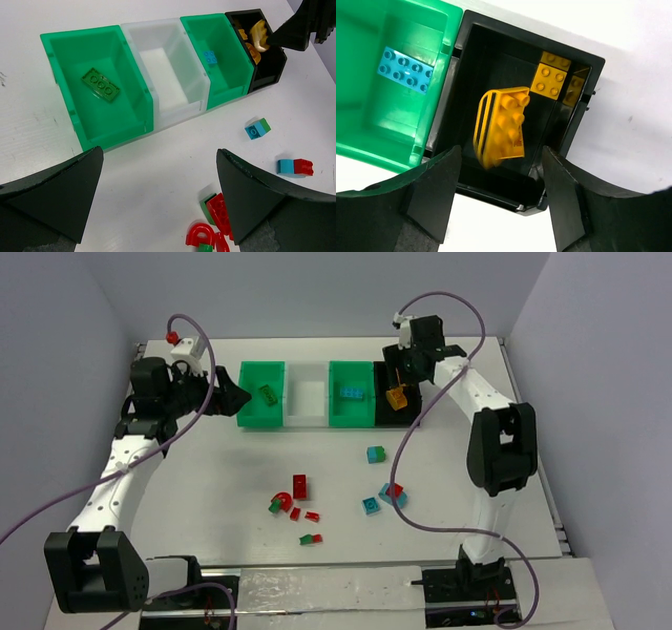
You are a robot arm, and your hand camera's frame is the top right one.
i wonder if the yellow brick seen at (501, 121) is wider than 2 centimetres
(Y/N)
Y
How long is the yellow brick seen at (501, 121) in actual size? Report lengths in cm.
It measures roughly 8.0 centimetres.
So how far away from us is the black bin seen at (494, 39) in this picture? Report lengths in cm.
The black bin seen at (494, 39) sits about 18.6 centimetres away.
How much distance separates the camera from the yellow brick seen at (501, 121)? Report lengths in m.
I'd estimate 0.200 metres.
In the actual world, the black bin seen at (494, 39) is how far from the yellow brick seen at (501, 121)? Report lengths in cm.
Close to 7.5 centimetres.
